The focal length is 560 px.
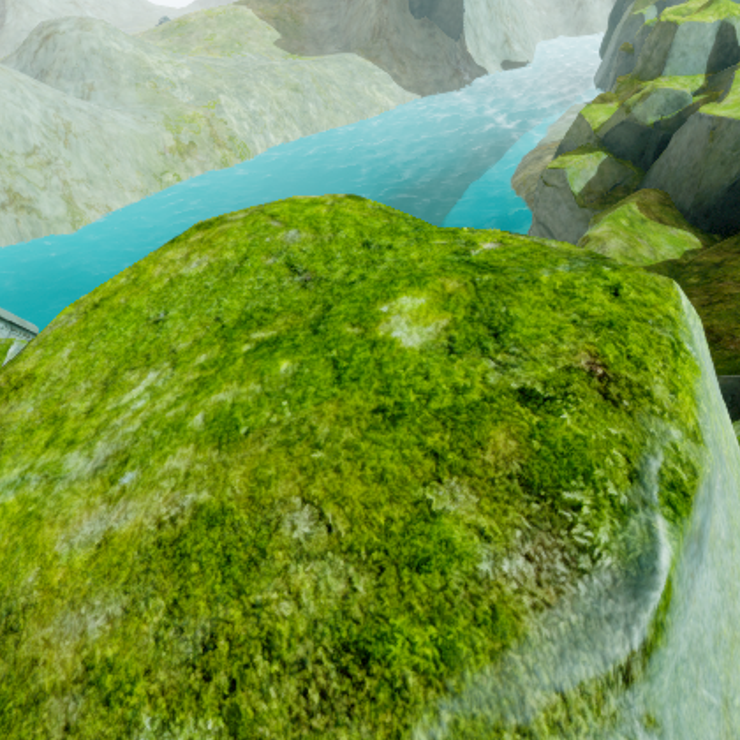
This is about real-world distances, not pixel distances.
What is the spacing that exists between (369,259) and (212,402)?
34.3 inches

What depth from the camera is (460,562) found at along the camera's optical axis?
1.02m

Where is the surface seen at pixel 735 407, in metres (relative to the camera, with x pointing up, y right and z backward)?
(-0.66, 6.19, -9.79)

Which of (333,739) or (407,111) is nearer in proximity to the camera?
(333,739)

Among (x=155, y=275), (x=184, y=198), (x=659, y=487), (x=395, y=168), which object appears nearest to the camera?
(x=659, y=487)

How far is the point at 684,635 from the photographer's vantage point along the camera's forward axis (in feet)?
3.51

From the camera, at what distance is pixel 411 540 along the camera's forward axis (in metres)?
1.07

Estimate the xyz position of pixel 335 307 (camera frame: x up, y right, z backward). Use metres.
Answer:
(0.19, -0.11, -1.74)

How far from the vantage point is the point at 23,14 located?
66.3 m

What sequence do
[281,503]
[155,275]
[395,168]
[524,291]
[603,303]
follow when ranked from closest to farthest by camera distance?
[281,503] < [603,303] < [524,291] < [155,275] < [395,168]

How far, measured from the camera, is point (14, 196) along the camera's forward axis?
28067 millimetres

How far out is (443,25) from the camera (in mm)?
51301

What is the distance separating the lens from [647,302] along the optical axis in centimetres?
146

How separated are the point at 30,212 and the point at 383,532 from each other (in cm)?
3333

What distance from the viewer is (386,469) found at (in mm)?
1176

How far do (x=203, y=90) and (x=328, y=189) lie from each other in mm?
11013

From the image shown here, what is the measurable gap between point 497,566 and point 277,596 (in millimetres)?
413

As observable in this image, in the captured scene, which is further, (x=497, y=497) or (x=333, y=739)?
(x=497, y=497)

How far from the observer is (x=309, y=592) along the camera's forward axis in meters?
1.04

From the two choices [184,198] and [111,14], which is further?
[111,14]

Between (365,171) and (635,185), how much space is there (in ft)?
81.2

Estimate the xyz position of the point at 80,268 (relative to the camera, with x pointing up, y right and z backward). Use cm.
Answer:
(521, -1502, -2878)

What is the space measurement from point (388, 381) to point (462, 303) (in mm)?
347
